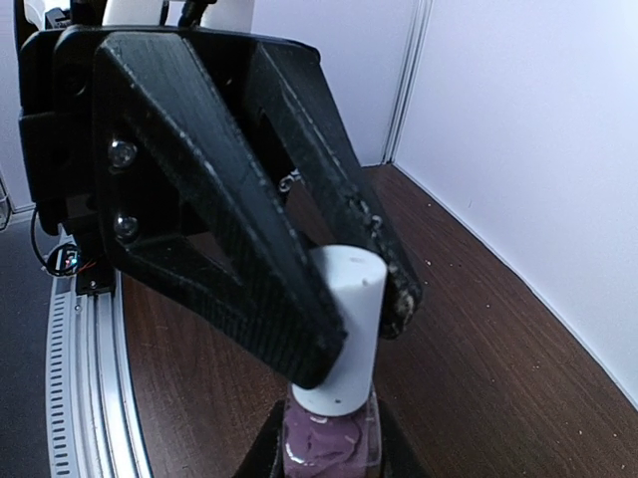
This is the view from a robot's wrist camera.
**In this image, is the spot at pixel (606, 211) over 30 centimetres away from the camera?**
Yes

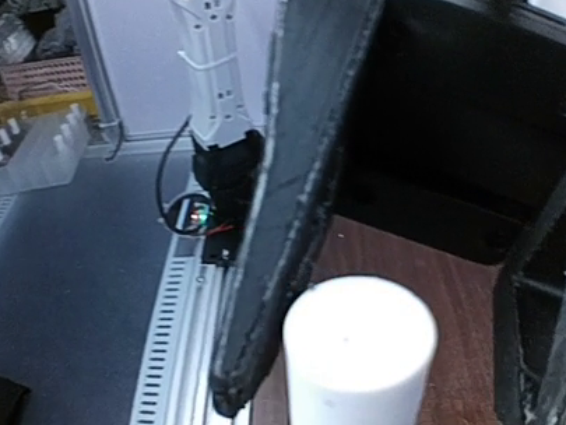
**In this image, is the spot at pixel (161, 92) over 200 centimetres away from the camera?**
No

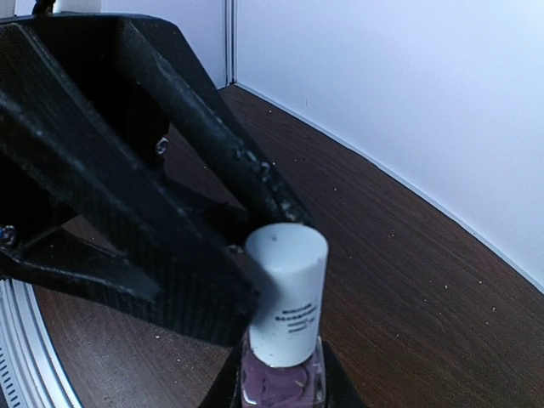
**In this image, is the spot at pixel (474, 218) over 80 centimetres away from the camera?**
No

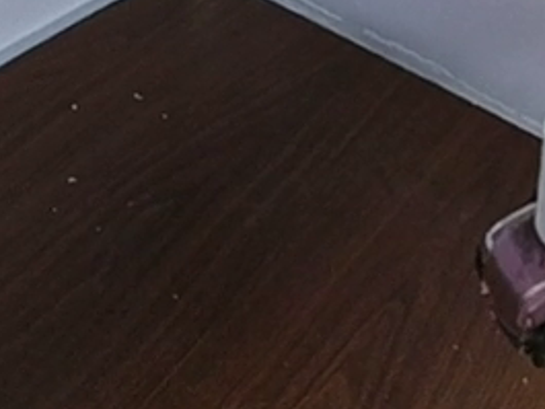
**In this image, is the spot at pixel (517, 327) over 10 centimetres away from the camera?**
Yes

